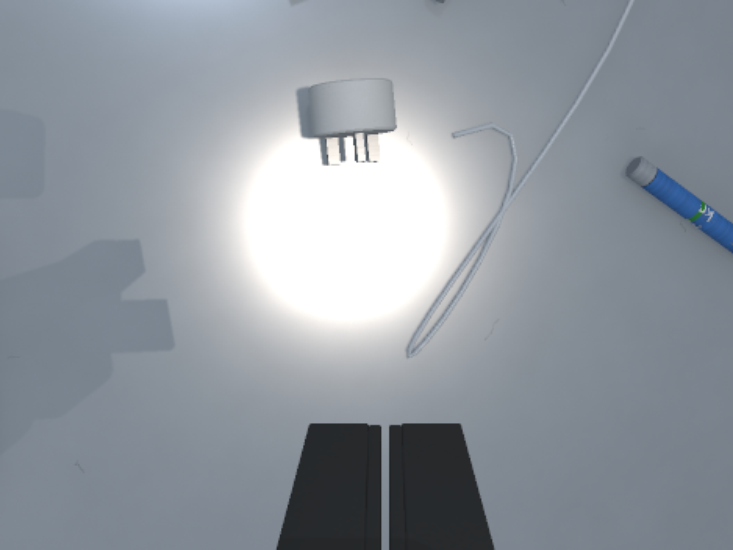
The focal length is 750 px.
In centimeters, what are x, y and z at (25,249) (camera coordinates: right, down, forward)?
(-17.1, -1.3, 37.9)

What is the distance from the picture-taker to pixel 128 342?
0.393 m

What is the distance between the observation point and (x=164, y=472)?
40.4 centimetres

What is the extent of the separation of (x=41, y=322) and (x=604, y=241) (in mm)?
316

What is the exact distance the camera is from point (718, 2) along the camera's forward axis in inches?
17.40

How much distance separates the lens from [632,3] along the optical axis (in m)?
0.428

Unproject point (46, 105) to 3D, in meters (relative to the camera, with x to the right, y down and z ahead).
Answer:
(-0.160, -0.085, 0.374)

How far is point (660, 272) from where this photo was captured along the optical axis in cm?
45.2

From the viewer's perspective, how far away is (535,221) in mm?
432

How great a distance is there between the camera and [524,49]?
421mm

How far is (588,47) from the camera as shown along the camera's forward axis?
428mm

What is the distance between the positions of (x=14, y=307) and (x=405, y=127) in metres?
0.224

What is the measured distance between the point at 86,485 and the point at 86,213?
0.142m
